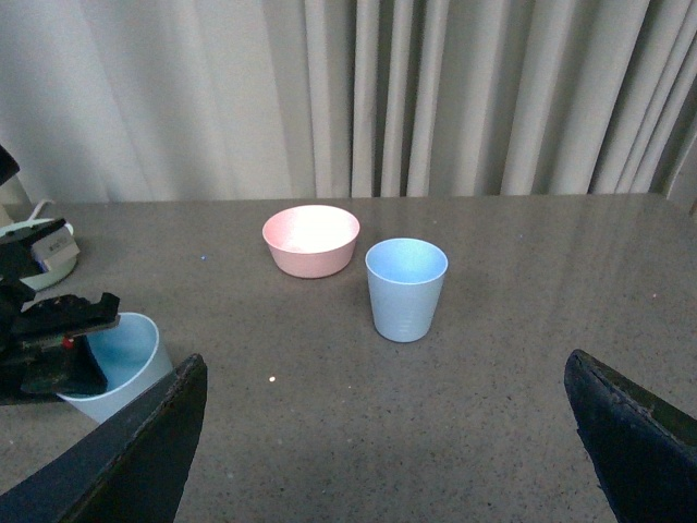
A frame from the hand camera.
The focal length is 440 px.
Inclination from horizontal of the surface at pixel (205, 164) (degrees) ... 86
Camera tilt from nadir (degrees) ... 57
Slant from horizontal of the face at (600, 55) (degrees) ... 86
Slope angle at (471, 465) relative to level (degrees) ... 0
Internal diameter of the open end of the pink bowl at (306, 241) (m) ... 0.116
